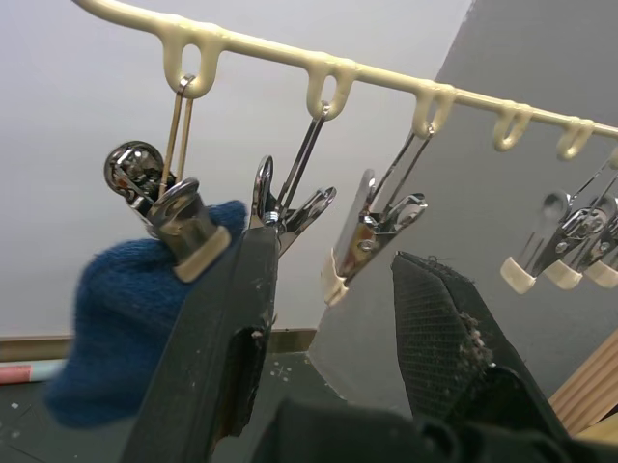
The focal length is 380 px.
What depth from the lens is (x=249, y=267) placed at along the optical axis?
0.249ft

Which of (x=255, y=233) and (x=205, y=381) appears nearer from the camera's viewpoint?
(x=205, y=381)

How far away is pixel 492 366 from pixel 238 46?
112mm

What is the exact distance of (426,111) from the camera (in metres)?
0.153

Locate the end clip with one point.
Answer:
[178, 216]

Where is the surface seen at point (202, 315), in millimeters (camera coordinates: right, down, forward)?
(-19, 15, 66)

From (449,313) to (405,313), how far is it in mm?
20

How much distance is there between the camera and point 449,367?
7.0 cm

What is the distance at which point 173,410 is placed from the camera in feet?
0.174

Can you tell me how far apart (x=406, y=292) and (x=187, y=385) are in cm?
5.9

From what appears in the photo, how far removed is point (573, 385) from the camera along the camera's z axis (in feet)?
1.473

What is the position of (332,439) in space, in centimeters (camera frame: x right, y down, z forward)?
(0.3, 2.6, 4.7)

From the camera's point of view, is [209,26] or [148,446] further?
[209,26]

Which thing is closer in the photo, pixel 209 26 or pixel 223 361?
pixel 223 361

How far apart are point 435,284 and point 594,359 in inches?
18.70

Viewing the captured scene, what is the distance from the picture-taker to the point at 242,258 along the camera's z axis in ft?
0.258

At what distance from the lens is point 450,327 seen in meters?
0.072

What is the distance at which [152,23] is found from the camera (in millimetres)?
101
